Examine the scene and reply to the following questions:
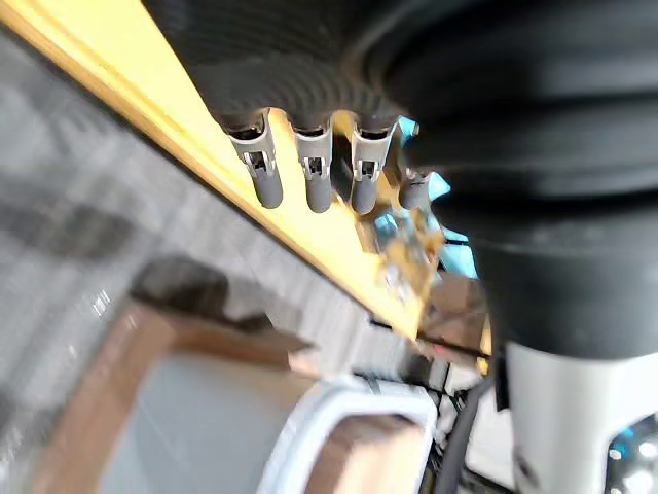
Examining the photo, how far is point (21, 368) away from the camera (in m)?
0.440

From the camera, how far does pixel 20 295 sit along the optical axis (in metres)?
0.430

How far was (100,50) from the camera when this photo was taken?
322 mm

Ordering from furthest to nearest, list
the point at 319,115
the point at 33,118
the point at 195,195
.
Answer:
the point at 195,195, the point at 33,118, the point at 319,115

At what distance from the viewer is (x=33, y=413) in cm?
45.9

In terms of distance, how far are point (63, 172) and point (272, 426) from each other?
18.47 inches

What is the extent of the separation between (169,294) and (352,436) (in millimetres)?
466

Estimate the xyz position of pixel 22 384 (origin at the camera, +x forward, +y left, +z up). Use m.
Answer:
(0.444, 0.462, -0.186)

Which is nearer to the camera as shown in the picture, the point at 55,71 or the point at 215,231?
the point at 55,71

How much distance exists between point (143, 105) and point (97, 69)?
2.07 inches

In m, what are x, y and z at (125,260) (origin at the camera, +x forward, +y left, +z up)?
(0.536, 0.369, -0.008)

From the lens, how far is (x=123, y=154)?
1.670 ft

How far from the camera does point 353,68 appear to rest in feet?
0.210

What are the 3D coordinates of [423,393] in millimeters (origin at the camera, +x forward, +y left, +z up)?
(513, -136, -225)

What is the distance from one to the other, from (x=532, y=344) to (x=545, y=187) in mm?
33

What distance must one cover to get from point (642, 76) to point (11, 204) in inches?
23.92

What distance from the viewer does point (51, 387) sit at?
0.474m

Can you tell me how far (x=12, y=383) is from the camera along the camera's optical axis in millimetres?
435

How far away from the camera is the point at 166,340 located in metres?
0.463

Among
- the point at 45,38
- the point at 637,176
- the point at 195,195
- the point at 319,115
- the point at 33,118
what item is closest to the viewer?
the point at 637,176

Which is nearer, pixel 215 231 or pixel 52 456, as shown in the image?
pixel 52 456

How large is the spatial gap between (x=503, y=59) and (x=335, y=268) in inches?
26.28

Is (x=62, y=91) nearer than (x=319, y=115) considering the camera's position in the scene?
No
